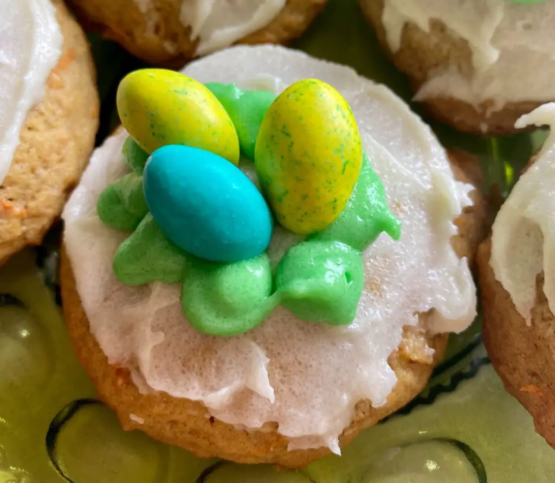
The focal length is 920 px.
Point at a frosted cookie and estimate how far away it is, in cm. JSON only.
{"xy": [268, 262], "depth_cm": 13.3}
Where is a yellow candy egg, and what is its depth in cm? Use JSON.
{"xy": [308, 156], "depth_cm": 12.5}
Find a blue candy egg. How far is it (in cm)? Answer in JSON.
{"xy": [206, 204], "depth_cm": 12.4}
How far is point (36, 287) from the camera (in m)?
0.160
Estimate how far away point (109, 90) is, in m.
0.178
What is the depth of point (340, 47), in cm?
18.1
